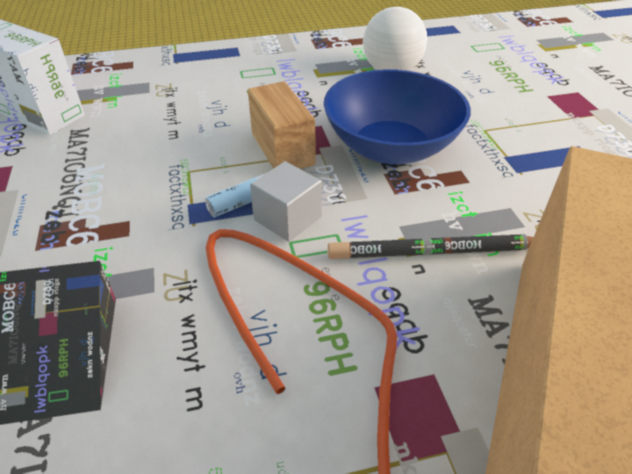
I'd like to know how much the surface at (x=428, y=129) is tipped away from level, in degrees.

about 38 degrees

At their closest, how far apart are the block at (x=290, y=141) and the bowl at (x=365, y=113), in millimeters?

about 12 millimetres

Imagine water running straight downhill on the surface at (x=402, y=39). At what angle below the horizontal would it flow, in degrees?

about 64 degrees

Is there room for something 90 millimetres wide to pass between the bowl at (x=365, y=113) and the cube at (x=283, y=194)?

nope

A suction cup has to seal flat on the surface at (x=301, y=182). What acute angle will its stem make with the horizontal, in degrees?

about 90 degrees

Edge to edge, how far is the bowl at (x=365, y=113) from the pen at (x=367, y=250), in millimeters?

about 64 millimetres

